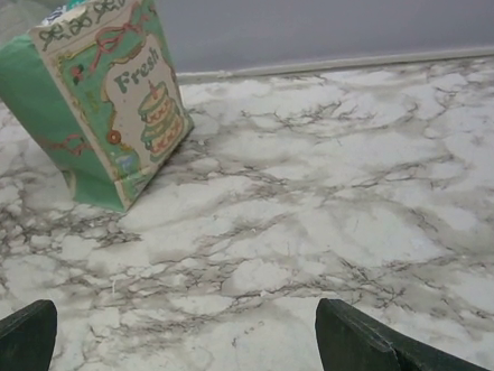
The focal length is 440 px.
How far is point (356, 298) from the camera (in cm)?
46.8
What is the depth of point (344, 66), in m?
0.682
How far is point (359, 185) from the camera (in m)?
0.548
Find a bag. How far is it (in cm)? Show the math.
Pixel: (105, 89)
Opposite edges: (23, 126), (159, 23)
Apparent size = √((159 − 23)² + (126 − 23)²) = 171 px
Actual size ≈ 21.7 cm
Depth = focal length × actual size / apparent size = 440 × 21.7 / 171 = 55.8 cm
